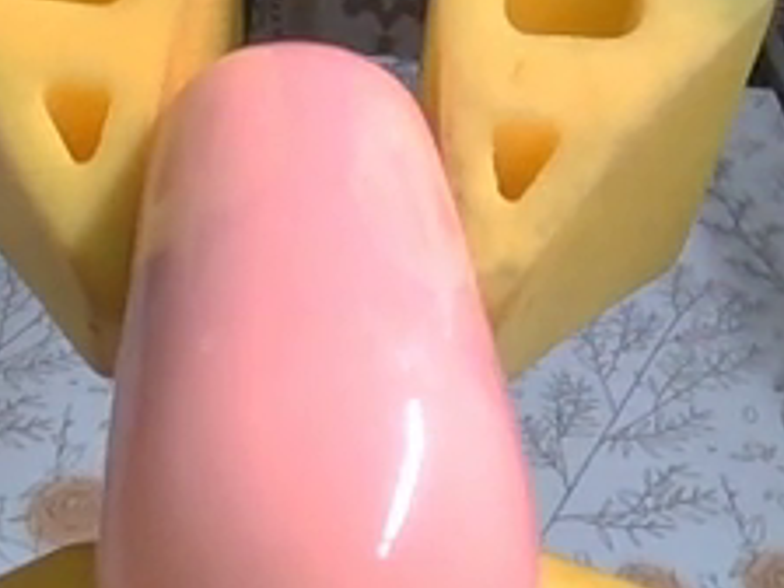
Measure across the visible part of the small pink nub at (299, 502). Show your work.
True size: about 2.0 cm
Endpoints: (110, 502), (530, 502)
Size in pixels = 530 - 110 = 420 px
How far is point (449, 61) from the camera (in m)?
0.099
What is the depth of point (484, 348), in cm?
7.2
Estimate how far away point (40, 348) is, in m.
0.455
